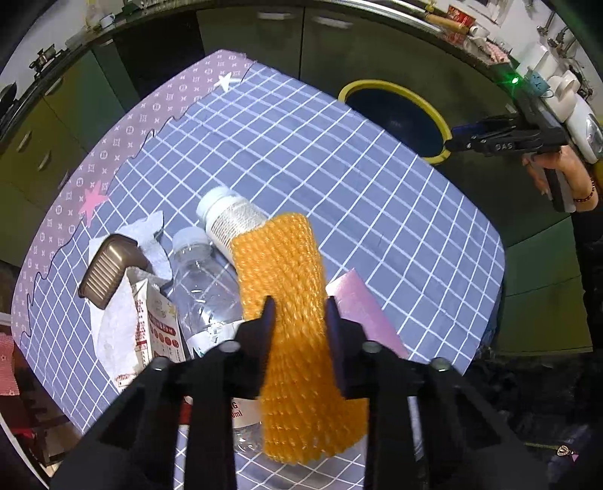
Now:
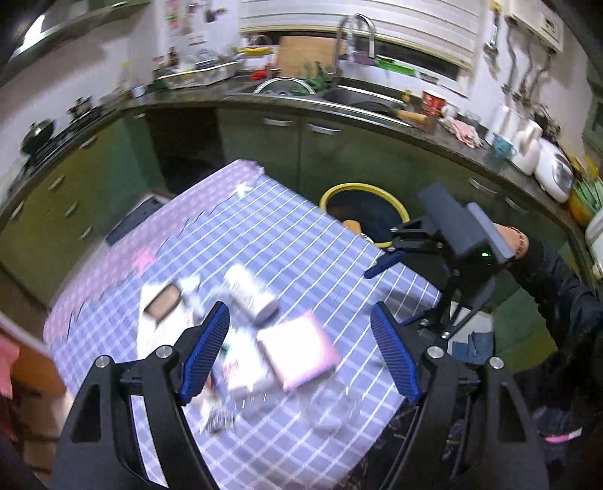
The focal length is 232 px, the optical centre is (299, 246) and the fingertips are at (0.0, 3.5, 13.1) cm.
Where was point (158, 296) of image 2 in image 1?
[94, 260]
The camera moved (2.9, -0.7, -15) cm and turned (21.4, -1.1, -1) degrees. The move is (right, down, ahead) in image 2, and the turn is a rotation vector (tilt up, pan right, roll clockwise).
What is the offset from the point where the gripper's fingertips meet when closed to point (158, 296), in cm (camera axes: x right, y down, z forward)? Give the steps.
In image 1: (94, 260)
Lens distortion: too large to triangulate
Depth ≈ 26.8 cm
Right of the camera ≈ -19.1 cm
Down from the camera ≈ 6.8 cm
Offset = (right, down, depth) − fingertips = (-19.1, 6.8, 26.8) − (0.0, 3.5, 13.1) = (-19.1, 3.3, 13.7) cm
Between the fingers? no
